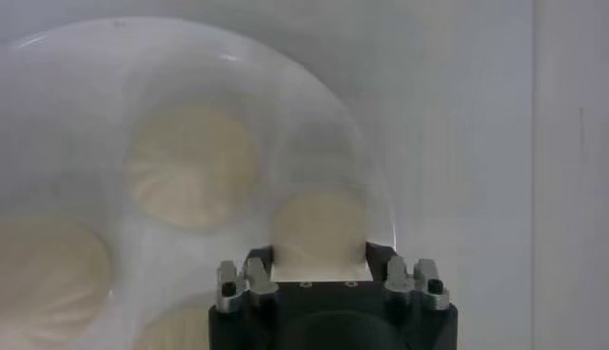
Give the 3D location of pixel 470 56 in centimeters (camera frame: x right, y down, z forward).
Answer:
(15.6, -11.9, 29.7)

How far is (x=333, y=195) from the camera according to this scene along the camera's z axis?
0.250 meters

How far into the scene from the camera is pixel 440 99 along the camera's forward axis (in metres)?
0.287

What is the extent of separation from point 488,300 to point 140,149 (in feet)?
1.133

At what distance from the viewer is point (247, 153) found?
0.219 metres

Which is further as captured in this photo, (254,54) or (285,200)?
(285,200)

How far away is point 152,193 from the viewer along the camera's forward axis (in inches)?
7.91

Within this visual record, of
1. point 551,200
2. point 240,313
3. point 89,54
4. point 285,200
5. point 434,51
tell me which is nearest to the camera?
point 240,313

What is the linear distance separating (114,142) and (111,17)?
80 mm

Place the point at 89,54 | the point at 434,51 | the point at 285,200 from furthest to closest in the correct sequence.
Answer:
the point at 434,51 > the point at 285,200 > the point at 89,54

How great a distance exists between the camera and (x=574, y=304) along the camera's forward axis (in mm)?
348

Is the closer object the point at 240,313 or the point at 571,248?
the point at 240,313

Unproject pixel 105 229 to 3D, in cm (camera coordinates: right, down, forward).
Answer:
(-12.6, 3.1, 19.5)

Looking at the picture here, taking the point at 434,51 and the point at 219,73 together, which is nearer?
the point at 219,73

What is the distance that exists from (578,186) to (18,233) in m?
0.497

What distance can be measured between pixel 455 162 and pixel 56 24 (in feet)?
1.053

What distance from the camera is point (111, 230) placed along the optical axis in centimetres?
19.6

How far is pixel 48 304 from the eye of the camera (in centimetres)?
17.5

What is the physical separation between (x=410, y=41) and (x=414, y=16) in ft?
0.074

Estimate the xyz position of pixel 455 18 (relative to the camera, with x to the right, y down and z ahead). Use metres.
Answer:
(0.138, -0.151, 0.290)

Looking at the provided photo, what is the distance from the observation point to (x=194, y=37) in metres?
0.189

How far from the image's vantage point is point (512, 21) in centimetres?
31.4

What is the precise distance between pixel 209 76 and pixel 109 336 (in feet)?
0.583
